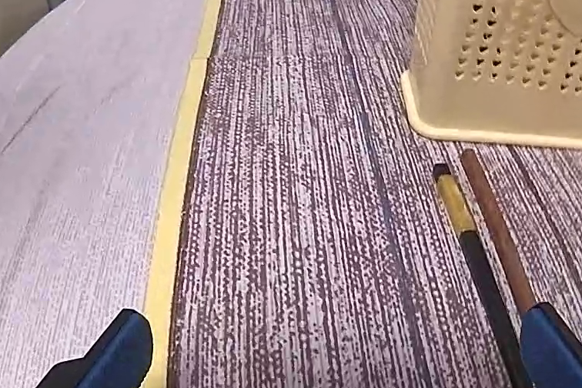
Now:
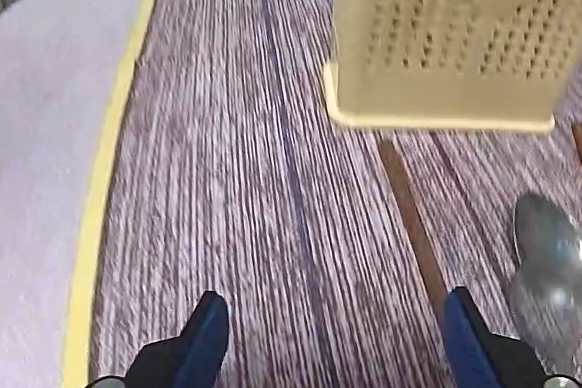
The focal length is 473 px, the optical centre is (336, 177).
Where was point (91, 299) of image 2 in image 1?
[170, 299]
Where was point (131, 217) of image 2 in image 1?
[212, 217]
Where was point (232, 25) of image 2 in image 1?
[305, 29]
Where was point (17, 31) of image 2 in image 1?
[77, 24]
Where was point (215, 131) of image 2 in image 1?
[297, 134]
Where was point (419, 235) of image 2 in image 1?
[507, 246]
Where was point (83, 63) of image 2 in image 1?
[151, 59]
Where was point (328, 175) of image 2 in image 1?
[414, 183]
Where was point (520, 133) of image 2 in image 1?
out of view
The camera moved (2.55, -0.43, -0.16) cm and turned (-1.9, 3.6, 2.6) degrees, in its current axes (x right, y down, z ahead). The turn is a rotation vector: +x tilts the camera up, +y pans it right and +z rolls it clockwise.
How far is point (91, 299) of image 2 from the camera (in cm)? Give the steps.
Same point in image 1: (170, 299)
Lens distortion: too large to triangulate
Estimated depth: about 15.9 cm
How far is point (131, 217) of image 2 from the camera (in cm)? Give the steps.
Same point in image 1: (212, 217)
Lens distortion: too large to triangulate
Estimated depth: about 18.8 cm
